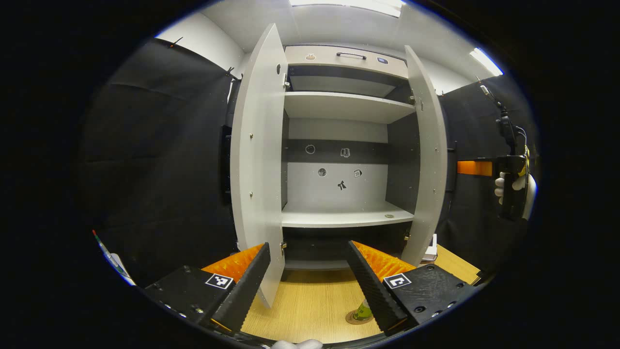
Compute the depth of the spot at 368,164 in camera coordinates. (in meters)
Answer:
0.72
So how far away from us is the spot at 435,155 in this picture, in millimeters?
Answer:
353
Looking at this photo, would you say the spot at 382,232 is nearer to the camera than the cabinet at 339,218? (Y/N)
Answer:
N
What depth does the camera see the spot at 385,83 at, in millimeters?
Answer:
498
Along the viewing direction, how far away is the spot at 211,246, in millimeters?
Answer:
822
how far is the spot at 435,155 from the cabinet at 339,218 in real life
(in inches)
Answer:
16
